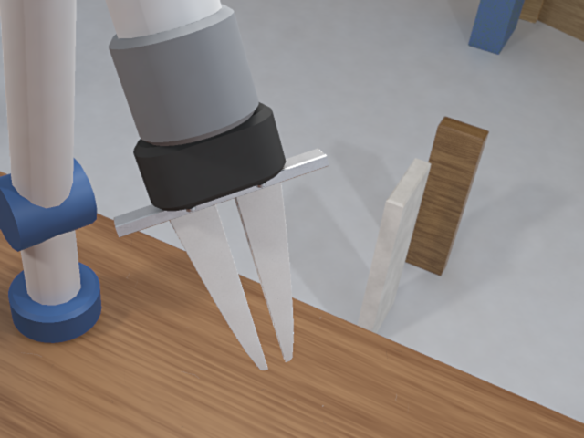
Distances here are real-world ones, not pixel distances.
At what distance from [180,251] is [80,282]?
125 millimetres

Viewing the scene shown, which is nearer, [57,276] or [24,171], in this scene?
[24,171]

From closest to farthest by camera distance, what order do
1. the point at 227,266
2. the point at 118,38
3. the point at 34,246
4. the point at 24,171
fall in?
the point at 118,38
the point at 227,266
the point at 24,171
the point at 34,246

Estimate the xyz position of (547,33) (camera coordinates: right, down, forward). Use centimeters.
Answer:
(101.1, -73.6, 311.1)

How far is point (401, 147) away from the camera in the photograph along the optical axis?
7.869 ft

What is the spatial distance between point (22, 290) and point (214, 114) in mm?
442

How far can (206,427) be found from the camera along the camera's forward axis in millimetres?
657

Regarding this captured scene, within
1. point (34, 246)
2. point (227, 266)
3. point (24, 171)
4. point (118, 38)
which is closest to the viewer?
point (118, 38)

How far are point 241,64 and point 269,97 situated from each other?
7.306 ft

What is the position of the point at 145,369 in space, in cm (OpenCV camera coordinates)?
(-13.0, 13.3, 69.6)

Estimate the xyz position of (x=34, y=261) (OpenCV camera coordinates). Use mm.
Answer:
(-217, 36, 662)

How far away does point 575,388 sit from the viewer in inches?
68.79

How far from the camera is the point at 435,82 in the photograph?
2.722m

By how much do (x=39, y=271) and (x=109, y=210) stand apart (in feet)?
4.592

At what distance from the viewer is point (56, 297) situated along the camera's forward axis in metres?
0.691

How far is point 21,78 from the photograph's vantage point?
0.522 m

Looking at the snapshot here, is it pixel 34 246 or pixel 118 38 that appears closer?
pixel 118 38

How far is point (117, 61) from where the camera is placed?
332mm

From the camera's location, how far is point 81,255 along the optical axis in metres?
0.795

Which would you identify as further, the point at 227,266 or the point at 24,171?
the point at 24,171

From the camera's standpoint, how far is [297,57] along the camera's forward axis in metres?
2.755

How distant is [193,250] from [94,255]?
1.476 ft

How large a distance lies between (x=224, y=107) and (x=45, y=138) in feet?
0.899
